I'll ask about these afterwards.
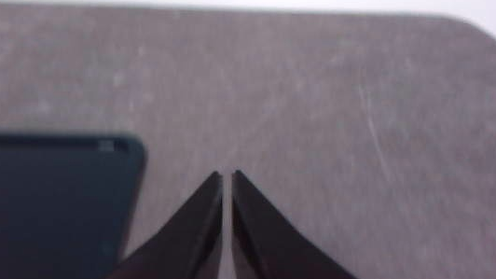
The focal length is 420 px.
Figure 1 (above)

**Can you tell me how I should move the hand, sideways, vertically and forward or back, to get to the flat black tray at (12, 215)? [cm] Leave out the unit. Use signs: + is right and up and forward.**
-14.7, -11.9, +13.4

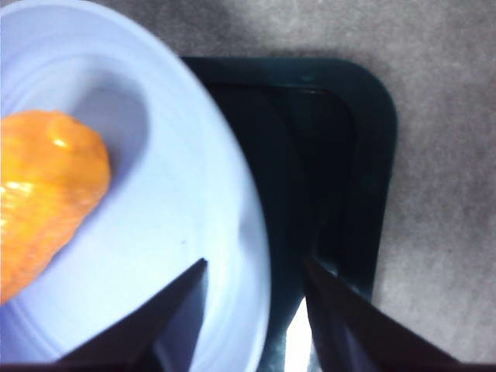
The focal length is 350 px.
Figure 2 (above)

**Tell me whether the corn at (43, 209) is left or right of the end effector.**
left

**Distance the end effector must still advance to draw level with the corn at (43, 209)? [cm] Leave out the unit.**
1.8

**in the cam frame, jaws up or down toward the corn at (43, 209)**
up

